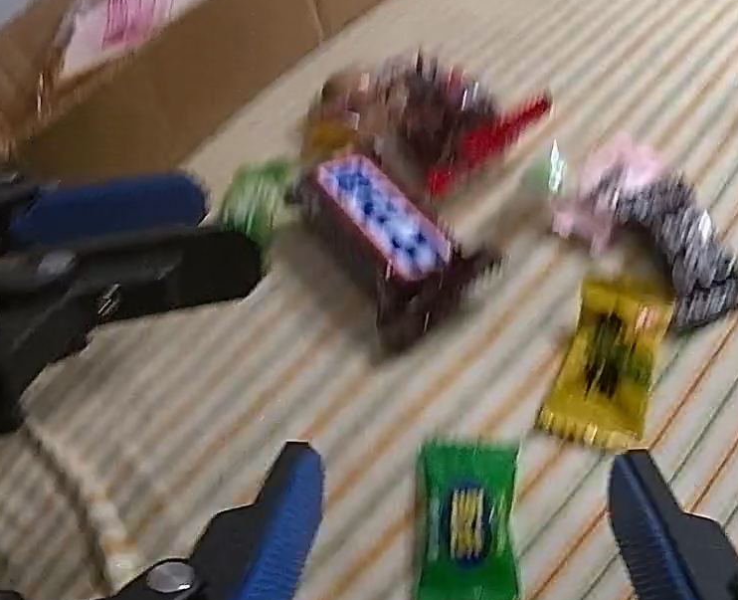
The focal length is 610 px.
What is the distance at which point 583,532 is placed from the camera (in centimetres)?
13.7

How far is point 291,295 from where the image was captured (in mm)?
201

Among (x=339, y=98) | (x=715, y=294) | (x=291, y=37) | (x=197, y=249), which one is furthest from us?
(x=291, y=37)

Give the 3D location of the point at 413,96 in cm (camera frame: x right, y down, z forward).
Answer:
(1.4, -6.8, 19.7)

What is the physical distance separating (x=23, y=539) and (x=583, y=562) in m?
0.182

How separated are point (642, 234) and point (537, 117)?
2.17 inches

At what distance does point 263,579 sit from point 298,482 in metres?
0.024

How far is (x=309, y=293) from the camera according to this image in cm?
20.0

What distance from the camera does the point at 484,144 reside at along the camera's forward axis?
0.194 m

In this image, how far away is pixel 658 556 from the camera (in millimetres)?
80

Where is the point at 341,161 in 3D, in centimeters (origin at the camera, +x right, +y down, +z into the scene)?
(-1.0, -4.6, 20.2)

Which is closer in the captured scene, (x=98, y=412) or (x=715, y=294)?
(x=715, y=294)

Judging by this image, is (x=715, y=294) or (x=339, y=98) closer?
(x=715, y=294)

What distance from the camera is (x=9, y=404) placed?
0.291 feet

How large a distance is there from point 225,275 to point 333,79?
0.138 meters

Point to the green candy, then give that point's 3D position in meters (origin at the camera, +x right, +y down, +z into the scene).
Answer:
(466, 528), at (0.023, 0.055, 0.139)

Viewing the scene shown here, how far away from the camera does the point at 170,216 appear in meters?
0.179

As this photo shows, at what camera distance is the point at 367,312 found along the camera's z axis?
190 millimetres
